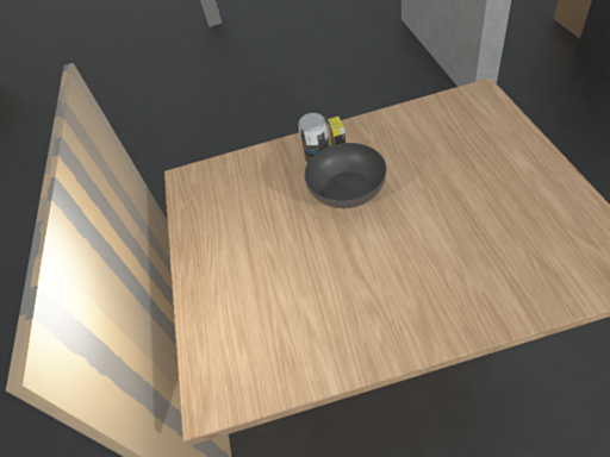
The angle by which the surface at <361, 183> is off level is 1°.
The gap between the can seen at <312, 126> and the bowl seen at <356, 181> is 1.6 cm.
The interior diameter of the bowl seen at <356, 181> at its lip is 18.7 cm.
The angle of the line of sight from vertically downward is 40°.
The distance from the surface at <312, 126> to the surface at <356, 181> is 16.8 cm.
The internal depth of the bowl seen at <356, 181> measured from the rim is 6.1 cm.
